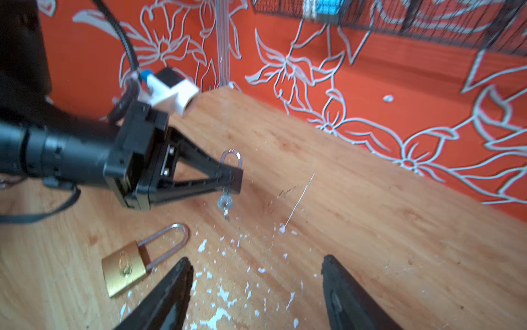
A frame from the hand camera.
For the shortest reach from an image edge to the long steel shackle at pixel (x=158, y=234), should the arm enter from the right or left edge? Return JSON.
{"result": "left"}
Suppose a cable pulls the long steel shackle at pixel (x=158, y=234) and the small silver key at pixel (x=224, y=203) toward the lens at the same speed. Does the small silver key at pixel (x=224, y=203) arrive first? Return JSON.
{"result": "yes"}
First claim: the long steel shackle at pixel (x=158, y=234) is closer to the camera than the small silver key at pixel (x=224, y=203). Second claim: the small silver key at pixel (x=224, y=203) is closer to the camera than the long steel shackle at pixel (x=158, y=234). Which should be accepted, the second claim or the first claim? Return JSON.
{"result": "the second claim"}
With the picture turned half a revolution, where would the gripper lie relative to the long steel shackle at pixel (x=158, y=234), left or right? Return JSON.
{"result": "left"}
